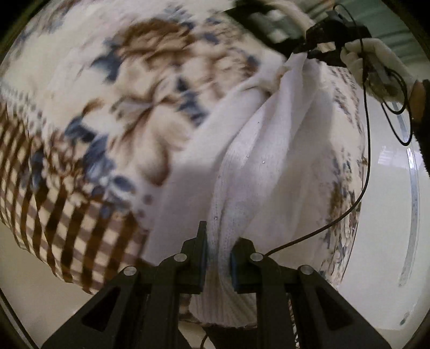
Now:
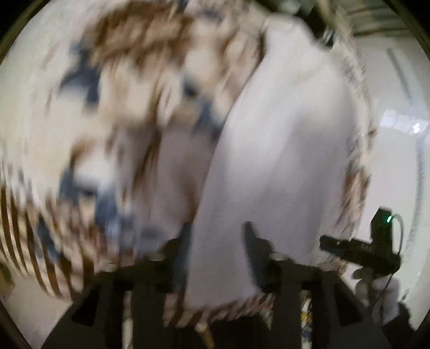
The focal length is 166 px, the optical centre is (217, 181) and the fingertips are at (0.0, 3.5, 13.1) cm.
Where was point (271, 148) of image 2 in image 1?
[247, 141]
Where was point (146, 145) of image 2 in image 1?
[139, 115]
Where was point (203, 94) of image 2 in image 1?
[191, 90]
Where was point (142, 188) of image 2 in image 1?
[128, 143]
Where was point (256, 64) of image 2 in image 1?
[241, 80]
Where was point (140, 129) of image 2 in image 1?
[138, 103]
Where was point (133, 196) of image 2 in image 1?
[119, 147]
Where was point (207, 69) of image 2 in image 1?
[197, 74]
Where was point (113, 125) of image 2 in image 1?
[120, 96]
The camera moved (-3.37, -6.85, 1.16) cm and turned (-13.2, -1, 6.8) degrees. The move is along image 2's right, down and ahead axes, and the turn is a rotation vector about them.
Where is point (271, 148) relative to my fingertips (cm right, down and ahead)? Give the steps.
Match in image 1: (247, 141)
Lens distortion: small
Corrected for the turn = (247, 141) rotated by (13.2, 1, -6.8) degrees = (245, 93)
Parallax in y = 93 - 148 = -55 px
Pixels from centre = 93 - 181 = -88 px
Depth = (focal length · move down - pixels from centre · move ahead) / parallax = (166 · (-6.85) - (-88) · 1.16) / (-55) = (-1137.1 - (-102.08)) / (-55) = -1035.02 / (-55) = 18.8 cm
Right of the camera ≈ 6.4 cm
Down from the camera ≈ -4.0 cm
Offset = (right, down, depth) - fingertips = (6.4, -4.0, 18.8) - (0.0, 3.5, 13.1) = (6.4, -7.5, 5.7) cm
Between the fingers? no
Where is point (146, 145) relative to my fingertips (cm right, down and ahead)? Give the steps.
Match in image 1: (139, 115)
Lens distortion: too large to triangulate
Depth ≈ 12.9 cm
Right of the camera ≈ -6.0 cm
Down from the camera ≈ -3.0 cm
Offset = (right, down, depth) - fingertips = (-6.0, -3.0, 12.9) - (0.0, 3.5, 13.1) = (-6.0, -6.5, -0.2) cm
Between the fingers? no
